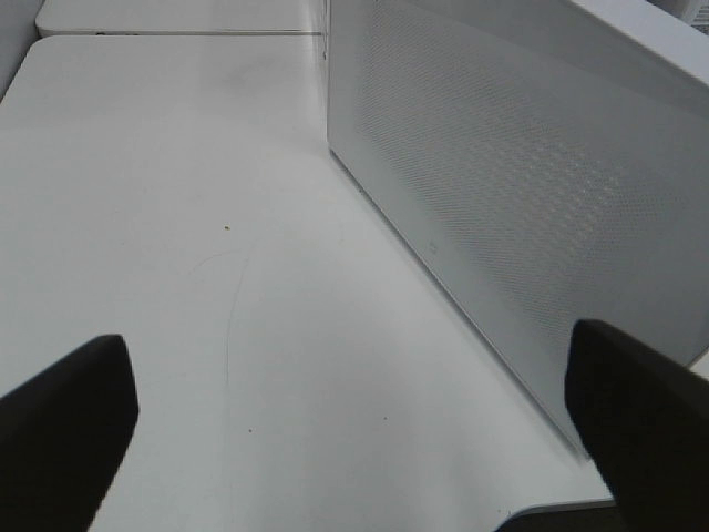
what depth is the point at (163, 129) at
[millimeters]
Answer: Its depth is about 561mm.
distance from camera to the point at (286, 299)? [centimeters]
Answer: Around 43.0cm.
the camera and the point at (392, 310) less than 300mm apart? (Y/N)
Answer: N
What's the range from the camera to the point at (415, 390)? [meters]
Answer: Depth: 0.385m.
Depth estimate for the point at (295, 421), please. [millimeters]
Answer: 366mm from the camera.
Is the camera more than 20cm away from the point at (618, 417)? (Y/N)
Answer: N
